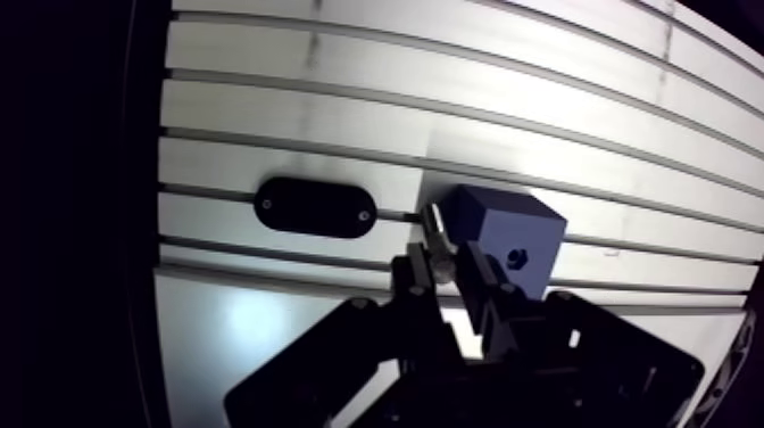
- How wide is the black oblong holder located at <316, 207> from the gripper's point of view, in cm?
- 4.4 centimeters
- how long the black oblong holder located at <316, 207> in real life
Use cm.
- 10.5 centimeters
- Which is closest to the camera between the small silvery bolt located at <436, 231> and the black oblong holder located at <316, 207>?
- The small silvery bolt
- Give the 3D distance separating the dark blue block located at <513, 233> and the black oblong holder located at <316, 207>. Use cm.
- 15.9 centimeters
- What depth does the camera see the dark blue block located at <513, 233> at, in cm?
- 32.0 centimeters
